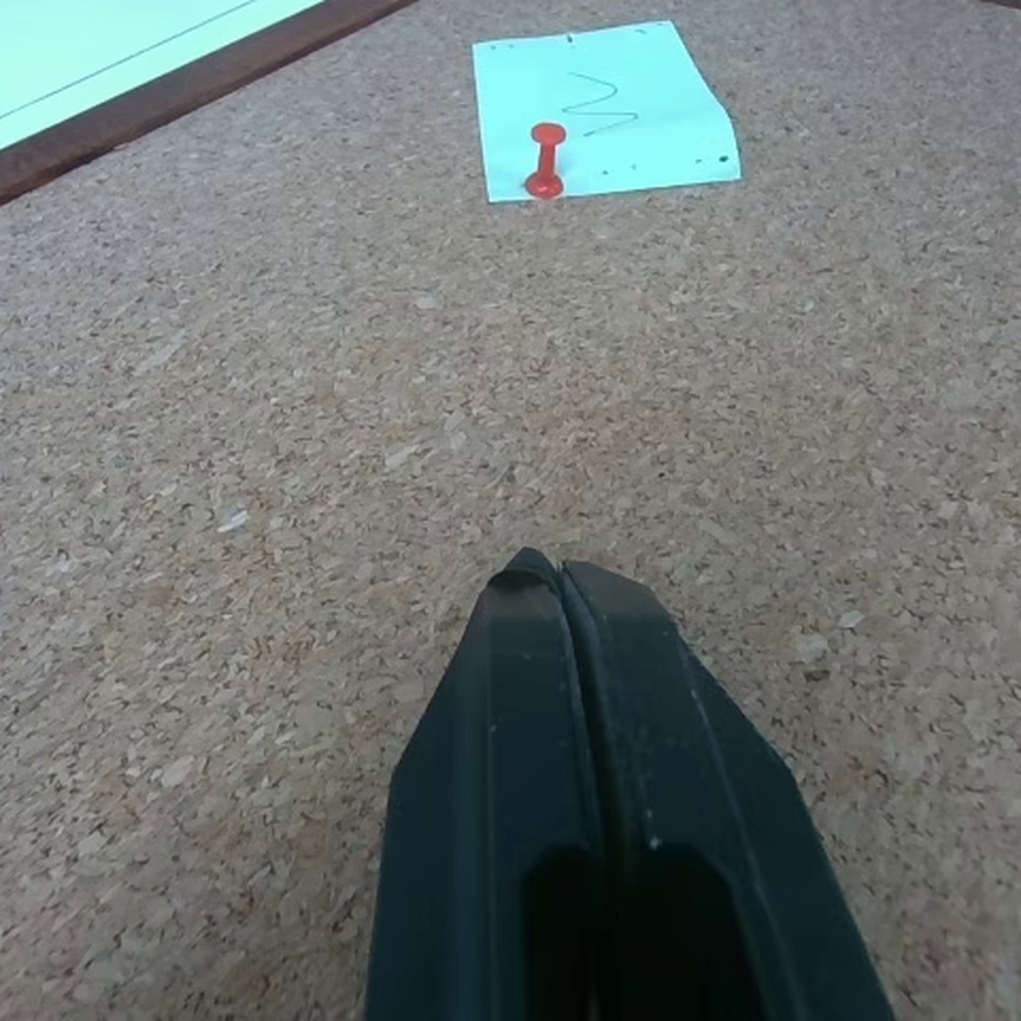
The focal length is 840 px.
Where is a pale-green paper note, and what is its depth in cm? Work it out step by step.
Location: (607, 113)
Edge pixels: (476, 126), (717, 99)
Size in pixels = sqrt((717 - 476)**2 + (126 - 99)**2) = 243 px
Actual size ~ 5.4 cm
Depth = focal length * actual size / size in pixels = 840 * 5.4 / 243 = 18.7 cm
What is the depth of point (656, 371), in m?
0.13
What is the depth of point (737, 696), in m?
0.10
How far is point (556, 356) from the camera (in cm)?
13.5
